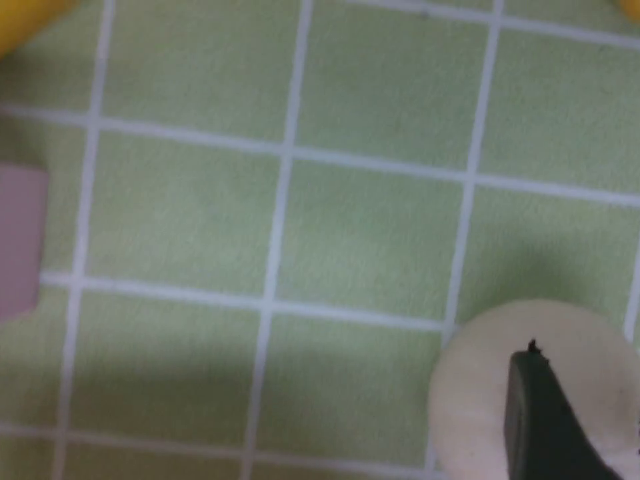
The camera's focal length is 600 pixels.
What's the range from the camera to pixel (537, 197)? I need it in centimeters. Return JSON.
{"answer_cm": 15.6}
Compute the depth of pixel (572, 279) in camera coordinates. I need it in centimeters. Return JSON.
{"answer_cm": 15.7}
Quick one: depth of pixel (355, 177)? I need it in centimeters. Return JSON.
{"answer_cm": 15.7}
If you stretched a string from pixel (473, 273) straight to pixel (83, 160), how long would it be? I need it in centimeters. Return JSON.
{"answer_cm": 10.4}
Could you work out the distance between pixel (219, 127) and pixel (373, 48)? I need it in centimeters. Return JSON.
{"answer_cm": 4.4}
Give the depth of pixel (219, 127) relative to the camera. I need it in centimeters. Return JSON.
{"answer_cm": 15.7}
In this photo, does pixel (373, 48) lie less than 8 cm from the point the shot was taken from? Return JSON.
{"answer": false}
30 cm: is pixel (83, 160) farther than that from the camera? Return JSON.
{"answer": false}
